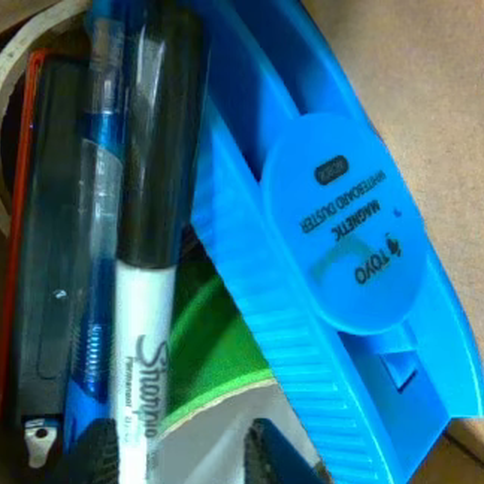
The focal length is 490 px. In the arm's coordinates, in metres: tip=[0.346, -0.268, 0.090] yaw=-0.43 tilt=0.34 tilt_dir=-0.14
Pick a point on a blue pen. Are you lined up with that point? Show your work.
Blue pen: pixel (87, 390)
Spot straight below the gripper: (163, 397)
Offset right in the image ≈ -0.015 m
Offset up in the image ≈ -0.003 m
Image right, in the arm's axes = (cos(yaw), sin(yaw)) = (cos(-0.43), sin(-0.43)) = (0.909, -0.417)
Image up, in the arm's axes = (-sin(yaw), cos(yaw)) = (0.417, 0.909)
Move = offset right × image right + offset up × image up = -0.015 × (0.909, -0.417) + (-0.003) × (0.417, 0.909) = (-0.015, 0.004) m
Goal = tip + move = (0.346, -0.268) + (-0.015, 0.004) = (0.331, -0.264) m
Distance to move = √((-0.015)² + 0.004²) = 0.016 m
Lined up (within 0.02 m)? 0.016 < 0.02, so yes
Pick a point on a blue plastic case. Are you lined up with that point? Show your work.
Blue plastic case: pixel (305, 217)
Spot straight below the gripper: (163, 397)
Offset right in the image ≈ 0.033 m
Offset up in the image ≈ 0.038 m
Image right, in the arm's axes = (cos(yaw), sin(yaw)) = (cos(-0.43), sin(-0.43)) = (0.909, -0.417)
Image up, in the arm's axes = (-sin(yaw), cos(yaw)) = (0.417, 0.909)
Move = offset right × image right + offset up × image up = 0.033 × (0.909, -0.417) + 0.038 × (0.417, 0.909) = (0.046, 0.021) m
Goal = tip + move = (0.346, -0.268) + (0.046, 0.021) = (0.392, -0.247) m
Distance to move = √(0.046² + 0.021²) = 0.051 m
Lined up (within 0.02 m)? 0.051 ≥ 0.02, so no
